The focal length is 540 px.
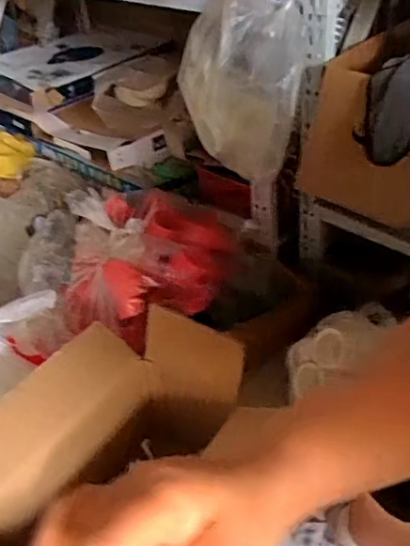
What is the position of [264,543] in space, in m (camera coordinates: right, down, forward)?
(0.027, 0.119, 0.241)

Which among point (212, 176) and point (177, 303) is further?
point (212, 176)

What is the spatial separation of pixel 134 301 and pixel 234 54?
430 millimetres

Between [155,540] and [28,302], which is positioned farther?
[28,302]

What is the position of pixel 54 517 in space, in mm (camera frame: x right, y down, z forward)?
(-67, 109, 247)

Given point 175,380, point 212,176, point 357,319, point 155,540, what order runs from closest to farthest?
point 155,540
point 175,380
point 357,319
point 212,176

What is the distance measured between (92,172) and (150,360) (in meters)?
0.831

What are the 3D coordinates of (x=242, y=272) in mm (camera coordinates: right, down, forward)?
(74, -3, 1041)

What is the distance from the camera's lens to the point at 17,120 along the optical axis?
5.512 ft

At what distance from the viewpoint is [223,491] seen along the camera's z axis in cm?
24.3

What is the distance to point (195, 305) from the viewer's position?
36.82 inches

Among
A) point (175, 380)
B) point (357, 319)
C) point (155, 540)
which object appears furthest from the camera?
point (357, 319)

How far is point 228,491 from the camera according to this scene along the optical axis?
0.800ft

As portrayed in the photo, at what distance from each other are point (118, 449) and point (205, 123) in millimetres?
536

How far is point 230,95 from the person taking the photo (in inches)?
32.47

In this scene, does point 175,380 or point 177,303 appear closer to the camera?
point 175,380

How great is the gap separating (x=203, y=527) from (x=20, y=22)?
201.0 centimetres

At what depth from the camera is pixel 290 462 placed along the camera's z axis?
0.269m

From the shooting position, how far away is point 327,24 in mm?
844

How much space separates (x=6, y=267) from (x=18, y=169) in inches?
17.04

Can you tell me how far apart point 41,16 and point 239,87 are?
129.7cm

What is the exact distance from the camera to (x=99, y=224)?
914 millimetres

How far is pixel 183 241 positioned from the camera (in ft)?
3.122
